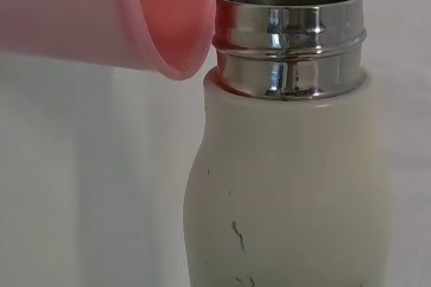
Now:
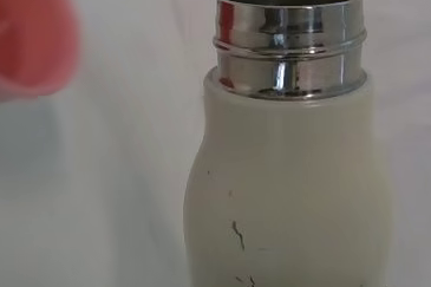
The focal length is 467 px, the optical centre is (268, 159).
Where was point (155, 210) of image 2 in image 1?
[160, 195]
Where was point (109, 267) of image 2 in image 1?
[107, 242]
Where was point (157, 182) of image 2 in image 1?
[170, 167]
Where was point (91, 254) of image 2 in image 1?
[97, 225]
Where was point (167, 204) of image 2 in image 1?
[170, 192]
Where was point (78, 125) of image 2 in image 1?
[125, 89]
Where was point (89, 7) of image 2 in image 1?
out of view
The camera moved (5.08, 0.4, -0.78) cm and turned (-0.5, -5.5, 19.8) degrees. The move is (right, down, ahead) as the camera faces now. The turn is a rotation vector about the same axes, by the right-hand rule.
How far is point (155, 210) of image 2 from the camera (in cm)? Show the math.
In image 1: (160, 195)
Lens distortion: small
With the camera's turn undone = (160, 195) rotated by (0.5, 5.5, -19.8) degrees = (223, 217)
Disparity in x = 223 − 155 = 68 px
Pixels from centre = 223 − 268 = -45 px
Depth = (focal length × move right − pixels from centre × move ahead) ÷ disparity = (467 × 5.08 − (-45) × (-0.78)) ÷ 68 = (2372.36 − 35.1) ÷ 68 = 2337.26 ÷ 68 = 34.4 cm
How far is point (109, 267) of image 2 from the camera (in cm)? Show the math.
In image 1: (107, 242)
Lens distortion: small
With the camera's turn undone = (107, 242) rotated by (0.5, 5.5, -19.8) degrees = (191, 277)
Disparity in x = 191 − 109 = 82 px
Pixels from centre = 191 − 268 = -77 px
Depth = (focal length × move right − pixels from centre × move ahead) ÷ disparity = (467 × 5.08 − (-77) × (-0.78)) ÷ 82 = (2372.36 − 60.06) ÷ 82 = 2312.3 ÷ 82 = 28.2 cm
